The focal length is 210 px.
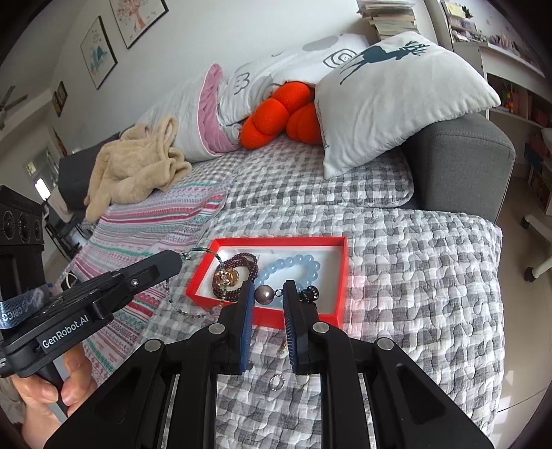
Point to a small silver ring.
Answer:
[276,383]

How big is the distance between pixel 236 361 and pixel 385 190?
391 millimetres

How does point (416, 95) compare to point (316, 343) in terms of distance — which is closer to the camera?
point (316, 343)

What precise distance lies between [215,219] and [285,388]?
0.367 meters

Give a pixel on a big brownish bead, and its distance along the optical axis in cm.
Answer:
(263, 294), 12.4 cm

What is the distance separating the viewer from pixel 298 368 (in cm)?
6.4

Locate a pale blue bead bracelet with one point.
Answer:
(293, 269)

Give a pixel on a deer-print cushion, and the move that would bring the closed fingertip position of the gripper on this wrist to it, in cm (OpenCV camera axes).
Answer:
(396, 100), offset (20.7, -25.4, 12.1)

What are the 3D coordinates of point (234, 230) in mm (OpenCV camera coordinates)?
(-65, -5, 391)

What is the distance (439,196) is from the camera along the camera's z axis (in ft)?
0.886

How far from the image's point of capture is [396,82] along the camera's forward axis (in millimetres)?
241

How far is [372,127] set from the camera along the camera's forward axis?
304mm

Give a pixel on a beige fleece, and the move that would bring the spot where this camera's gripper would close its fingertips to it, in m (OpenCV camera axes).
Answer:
[135,165], offset (-0.698, -0.384, 0.767)

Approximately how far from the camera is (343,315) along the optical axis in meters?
0.199

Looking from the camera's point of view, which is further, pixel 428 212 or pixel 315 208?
pixel 315 208

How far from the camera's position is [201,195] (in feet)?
2.148

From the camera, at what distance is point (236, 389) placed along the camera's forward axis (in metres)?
0.184

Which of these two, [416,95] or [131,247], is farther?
[131,247]

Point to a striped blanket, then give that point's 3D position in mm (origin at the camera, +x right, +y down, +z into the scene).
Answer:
[155,221], at (-412, -43, 684)

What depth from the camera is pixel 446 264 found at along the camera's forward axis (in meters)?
0.195

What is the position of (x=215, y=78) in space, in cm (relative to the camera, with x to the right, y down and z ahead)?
(-26.4, -74.5, 79.8)

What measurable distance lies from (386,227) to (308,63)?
2.185ft

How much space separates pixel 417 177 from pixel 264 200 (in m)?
0.329
